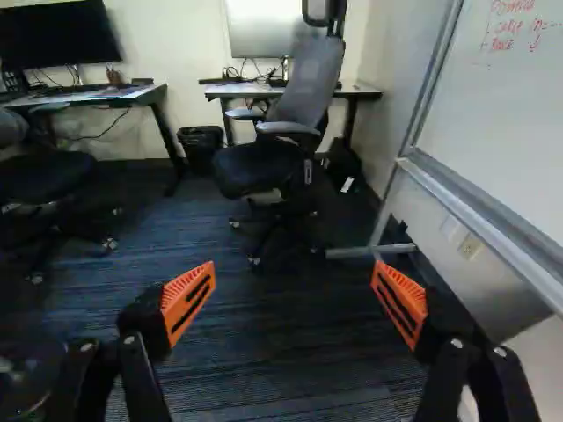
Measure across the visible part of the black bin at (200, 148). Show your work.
True size ≈ 43.7 cm
Edge pixels: (200, 126), (200, 174)
Size in the image = 174 − 126 = 48 px
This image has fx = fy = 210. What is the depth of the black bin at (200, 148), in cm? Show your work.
Depth = focal length × true size / size in the image = 210 × 43.7 / 48 = 191.2 cm
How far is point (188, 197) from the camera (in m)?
1.78
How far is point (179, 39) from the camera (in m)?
1.54
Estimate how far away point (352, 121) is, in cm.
198.6
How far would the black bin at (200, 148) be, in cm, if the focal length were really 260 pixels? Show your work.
Depth = focal length × true size / size in the image = 260 × 43.7 / 48 = 236.7 cm
